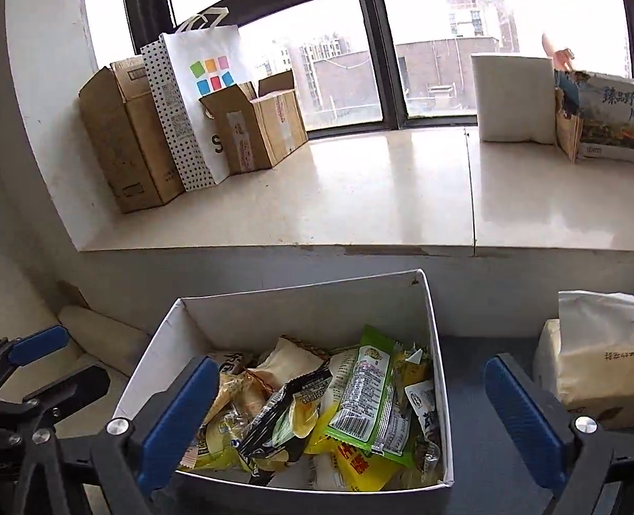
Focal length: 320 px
depth to the spot at (415, 34): 0.627m
lens-to-spot at (552, 453) distance: 0.053m
depth of the spot at (573, 171): 0.370m
farthest of the spot at (248, 281) and the spot at (439, 274): the spot at (248, 281)
the spot at (248, 281) ↔ the spot at (490, 222) distance: 0.325m
camera depth of the spot at (490, 222): 0.314m
